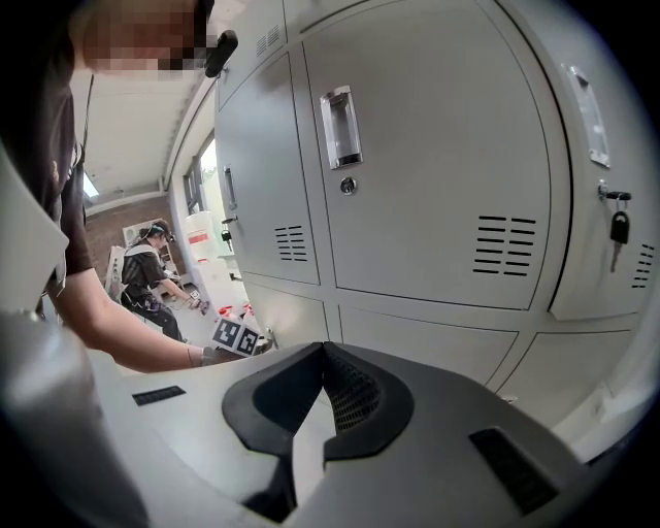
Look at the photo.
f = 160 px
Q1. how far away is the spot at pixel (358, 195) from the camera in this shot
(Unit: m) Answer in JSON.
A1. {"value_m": 0.175}

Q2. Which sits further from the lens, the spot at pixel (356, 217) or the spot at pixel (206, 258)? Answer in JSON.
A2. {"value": "spot at pixel (206, 258)"}

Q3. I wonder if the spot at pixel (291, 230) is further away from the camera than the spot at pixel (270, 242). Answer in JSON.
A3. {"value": false}

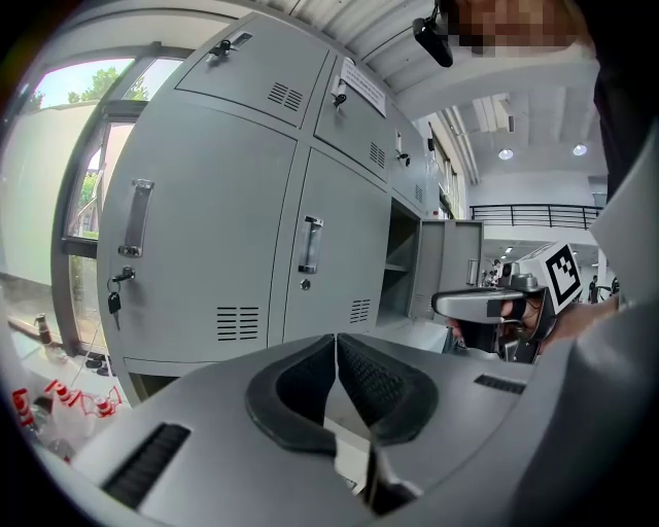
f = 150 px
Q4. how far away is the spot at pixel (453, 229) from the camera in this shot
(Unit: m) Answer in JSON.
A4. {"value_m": 0.514}

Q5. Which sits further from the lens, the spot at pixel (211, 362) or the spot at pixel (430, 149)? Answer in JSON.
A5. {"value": "spot at pixel (430, 149)"}

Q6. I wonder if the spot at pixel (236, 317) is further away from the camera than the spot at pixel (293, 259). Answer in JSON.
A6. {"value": false}

